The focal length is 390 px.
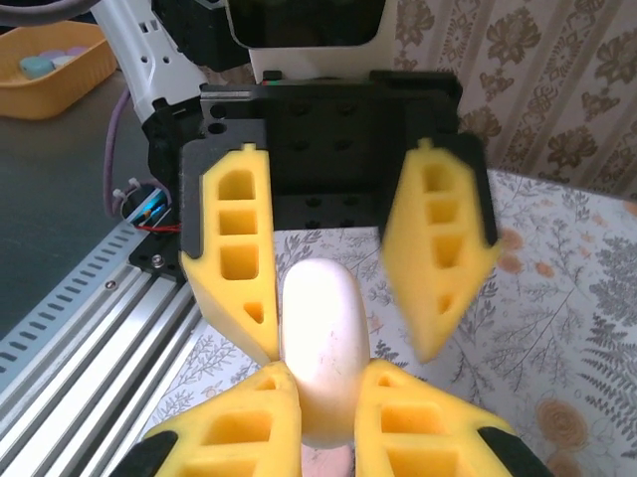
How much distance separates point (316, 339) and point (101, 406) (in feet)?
1.029

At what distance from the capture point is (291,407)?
7.1cm

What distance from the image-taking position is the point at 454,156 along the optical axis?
0.126m

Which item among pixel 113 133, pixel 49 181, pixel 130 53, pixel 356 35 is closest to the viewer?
pixel 356 35

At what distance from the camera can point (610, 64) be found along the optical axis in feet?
1.663

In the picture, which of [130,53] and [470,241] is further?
[130,53]

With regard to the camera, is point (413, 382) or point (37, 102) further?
point (37, 102)

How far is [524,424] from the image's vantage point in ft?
1.049

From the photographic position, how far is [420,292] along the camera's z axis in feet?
0.384

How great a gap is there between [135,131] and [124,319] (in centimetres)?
34.1

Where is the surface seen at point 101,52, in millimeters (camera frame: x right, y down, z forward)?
(-373, -316, 651)

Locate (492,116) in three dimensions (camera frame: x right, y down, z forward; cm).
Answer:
(26.6, -19.0, 60.1)

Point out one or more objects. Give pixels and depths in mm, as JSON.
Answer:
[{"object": "orange basket", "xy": [50, 60], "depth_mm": 669}]

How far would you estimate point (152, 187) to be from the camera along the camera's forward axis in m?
0.506

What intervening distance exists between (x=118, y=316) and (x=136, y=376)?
67 millimetres

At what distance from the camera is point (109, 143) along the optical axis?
34.7cm

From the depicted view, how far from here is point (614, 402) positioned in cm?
33.6

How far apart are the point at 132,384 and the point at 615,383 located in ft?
1.411
